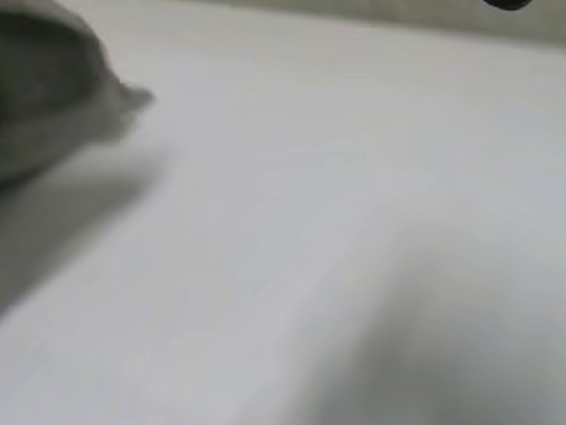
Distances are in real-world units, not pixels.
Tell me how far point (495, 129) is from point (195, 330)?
28.7cm

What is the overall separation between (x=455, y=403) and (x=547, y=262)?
12.0 centimetres

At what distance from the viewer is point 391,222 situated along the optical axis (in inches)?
17.56

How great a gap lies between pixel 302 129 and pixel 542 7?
28.9 centimetres

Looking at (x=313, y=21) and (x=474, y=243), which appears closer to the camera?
(x=474, y=243)

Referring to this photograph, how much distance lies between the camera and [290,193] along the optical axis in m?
0.46

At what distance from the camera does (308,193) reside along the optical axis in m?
0.47

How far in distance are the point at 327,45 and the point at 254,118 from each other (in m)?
0.17

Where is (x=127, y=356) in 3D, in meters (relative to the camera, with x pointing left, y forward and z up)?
(0.084, 0.372, -0.078)

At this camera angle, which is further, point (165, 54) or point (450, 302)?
point (165, 54)

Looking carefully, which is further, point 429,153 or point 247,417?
point 429,153

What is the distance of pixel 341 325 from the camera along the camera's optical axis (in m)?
0.38

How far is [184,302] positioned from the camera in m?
0.40

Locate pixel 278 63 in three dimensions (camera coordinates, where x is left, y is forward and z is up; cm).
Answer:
(0.4, 62.8, 13.8)

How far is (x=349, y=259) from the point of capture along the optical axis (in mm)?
422

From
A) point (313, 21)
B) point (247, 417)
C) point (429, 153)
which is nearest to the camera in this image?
point (247, 417)

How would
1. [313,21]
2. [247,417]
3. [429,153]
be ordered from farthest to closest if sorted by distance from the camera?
1. [313,21]
2. [429,153]
3. [247,417]

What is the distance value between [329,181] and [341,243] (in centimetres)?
6.0

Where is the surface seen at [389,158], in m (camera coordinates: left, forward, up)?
(-0.076, 0.498, 0.039)

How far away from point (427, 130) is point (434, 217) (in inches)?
4.03

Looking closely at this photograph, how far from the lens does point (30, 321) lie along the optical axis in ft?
1.28

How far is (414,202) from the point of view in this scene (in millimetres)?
461

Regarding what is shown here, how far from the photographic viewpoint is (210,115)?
540mm
